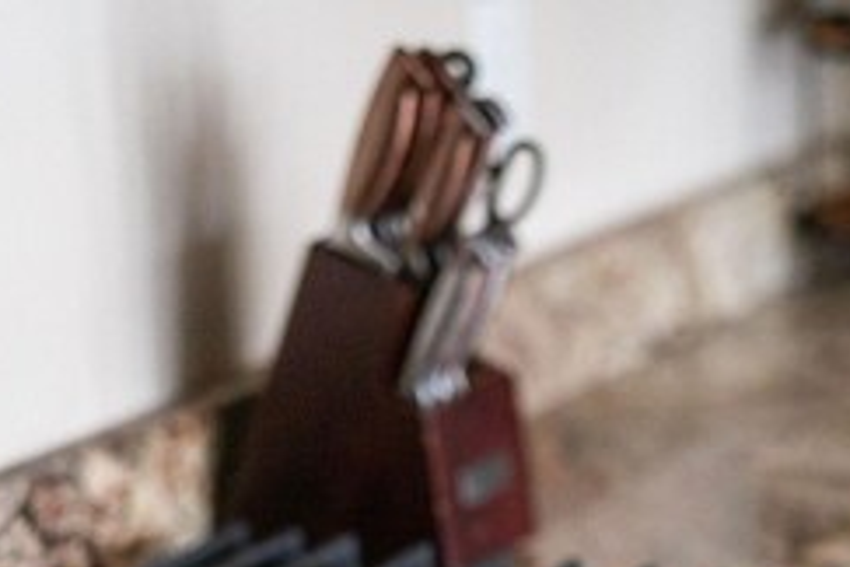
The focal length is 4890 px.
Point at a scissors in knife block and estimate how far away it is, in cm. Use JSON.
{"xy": [470, 281], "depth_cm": 288.8}
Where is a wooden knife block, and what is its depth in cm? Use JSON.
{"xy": [379, 432], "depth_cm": 290.3}
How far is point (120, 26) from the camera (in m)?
2.89
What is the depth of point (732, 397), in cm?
341.4
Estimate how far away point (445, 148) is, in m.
2.87
